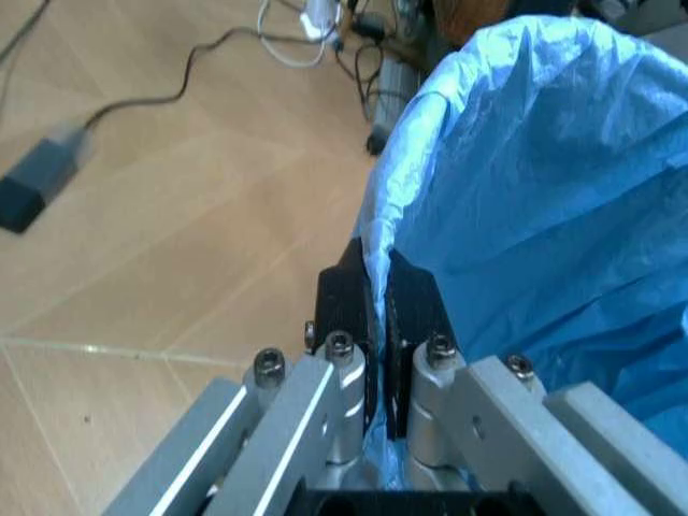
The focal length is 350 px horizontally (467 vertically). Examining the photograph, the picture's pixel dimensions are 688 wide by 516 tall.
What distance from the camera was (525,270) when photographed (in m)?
0.208

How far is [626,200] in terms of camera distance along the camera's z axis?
0.174 m

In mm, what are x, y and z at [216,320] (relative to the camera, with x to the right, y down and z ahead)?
(-197, 72, 539)

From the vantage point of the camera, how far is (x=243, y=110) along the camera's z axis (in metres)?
0.784

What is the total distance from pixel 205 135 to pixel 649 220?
28.28 inches

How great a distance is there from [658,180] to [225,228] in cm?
58.4

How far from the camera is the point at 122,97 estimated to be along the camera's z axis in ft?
2.298

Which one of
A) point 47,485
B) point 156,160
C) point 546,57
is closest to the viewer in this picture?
point 546,57

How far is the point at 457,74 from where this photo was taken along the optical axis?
12.2cm

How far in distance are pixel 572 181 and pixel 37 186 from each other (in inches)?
27.11

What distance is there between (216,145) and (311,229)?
0.239 metres

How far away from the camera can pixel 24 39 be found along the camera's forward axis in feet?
2.294

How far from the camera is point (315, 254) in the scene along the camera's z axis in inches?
25.70

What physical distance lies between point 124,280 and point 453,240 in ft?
1.702

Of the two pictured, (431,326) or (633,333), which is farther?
(633,333)

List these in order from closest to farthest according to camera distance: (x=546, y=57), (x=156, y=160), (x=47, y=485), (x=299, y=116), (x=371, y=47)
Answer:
(x=546, y=57)
(x=47, y=485)
(x=156, y=160)
(x=299, y=116)
(x=371, y=47)

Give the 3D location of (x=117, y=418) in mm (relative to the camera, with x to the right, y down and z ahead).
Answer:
(-290, 154, 441)

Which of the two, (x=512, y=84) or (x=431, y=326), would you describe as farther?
(x=512, y=84)

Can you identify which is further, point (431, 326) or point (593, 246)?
point (593, 246)

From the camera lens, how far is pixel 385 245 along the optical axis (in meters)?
0.099

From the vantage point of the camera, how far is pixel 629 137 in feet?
0.518

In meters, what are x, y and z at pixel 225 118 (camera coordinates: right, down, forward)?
(-0.258, -0.229, 0.755)

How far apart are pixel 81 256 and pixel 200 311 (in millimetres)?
190
